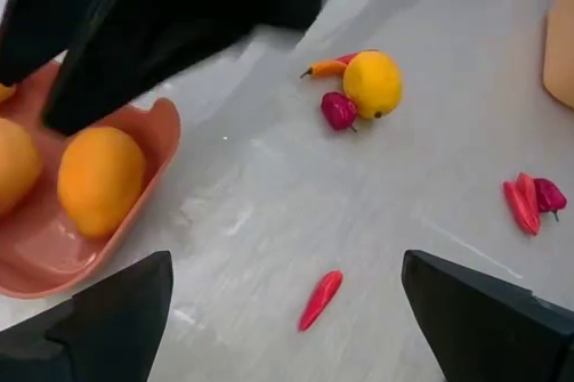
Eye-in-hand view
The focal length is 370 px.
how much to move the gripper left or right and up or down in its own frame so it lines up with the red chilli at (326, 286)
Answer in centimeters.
Right: 4.8 centimeters and down: 10.3 centimeters
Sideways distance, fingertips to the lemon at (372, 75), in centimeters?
Right: 9.9 centimeters
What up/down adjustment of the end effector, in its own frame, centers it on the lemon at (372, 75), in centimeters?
Up: 5.5 centimeters
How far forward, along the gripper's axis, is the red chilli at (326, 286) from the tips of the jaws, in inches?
6.2 inches
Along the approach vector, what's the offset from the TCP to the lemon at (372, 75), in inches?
10.4 inches
